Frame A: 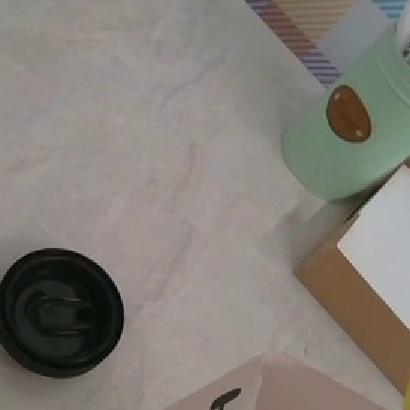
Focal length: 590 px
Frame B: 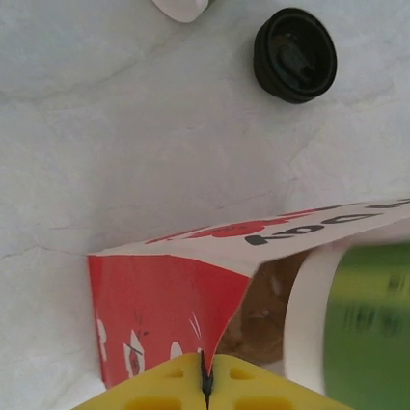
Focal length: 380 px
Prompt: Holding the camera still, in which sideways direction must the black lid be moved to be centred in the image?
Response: left

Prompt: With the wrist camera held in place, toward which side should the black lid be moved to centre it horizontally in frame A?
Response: right

